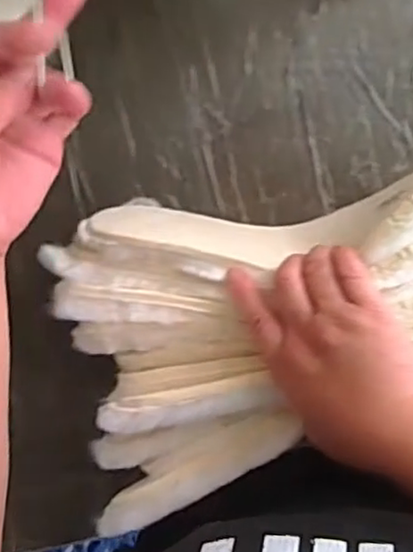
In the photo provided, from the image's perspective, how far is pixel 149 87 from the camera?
50.8 cm

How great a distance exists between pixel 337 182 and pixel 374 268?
11.6 centimetres

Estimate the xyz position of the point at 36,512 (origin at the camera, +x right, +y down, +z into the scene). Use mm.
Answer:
(-132, 187, 516)

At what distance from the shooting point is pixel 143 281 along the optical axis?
45.0 centimetres

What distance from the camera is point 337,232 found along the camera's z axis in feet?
1.535

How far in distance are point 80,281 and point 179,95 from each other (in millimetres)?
163

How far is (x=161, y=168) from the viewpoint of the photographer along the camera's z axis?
1.677ft

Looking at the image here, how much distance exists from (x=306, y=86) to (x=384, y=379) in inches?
9.50

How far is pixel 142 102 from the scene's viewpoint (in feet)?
1.671

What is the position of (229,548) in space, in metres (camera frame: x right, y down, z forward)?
(0.010, 0.116, 0.267)

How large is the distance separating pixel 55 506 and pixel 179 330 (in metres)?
0.192

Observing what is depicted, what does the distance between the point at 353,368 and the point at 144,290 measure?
153 millimetres

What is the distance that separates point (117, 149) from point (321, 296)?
0.216 metres

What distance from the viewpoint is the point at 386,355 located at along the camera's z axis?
361 millimetres

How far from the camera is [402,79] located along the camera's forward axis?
479mm

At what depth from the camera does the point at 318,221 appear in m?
0.486

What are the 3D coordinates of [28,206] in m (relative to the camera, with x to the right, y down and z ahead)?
(-0.096, -0.037, 0.378)

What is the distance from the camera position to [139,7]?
502mm
